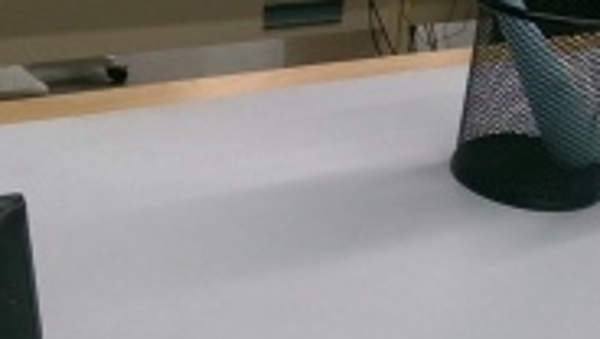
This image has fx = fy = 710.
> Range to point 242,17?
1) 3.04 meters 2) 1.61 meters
2
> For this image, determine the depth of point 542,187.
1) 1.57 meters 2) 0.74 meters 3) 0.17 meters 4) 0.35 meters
4
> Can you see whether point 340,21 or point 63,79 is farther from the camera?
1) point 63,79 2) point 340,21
1
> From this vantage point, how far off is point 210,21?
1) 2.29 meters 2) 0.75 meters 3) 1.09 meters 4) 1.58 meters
4
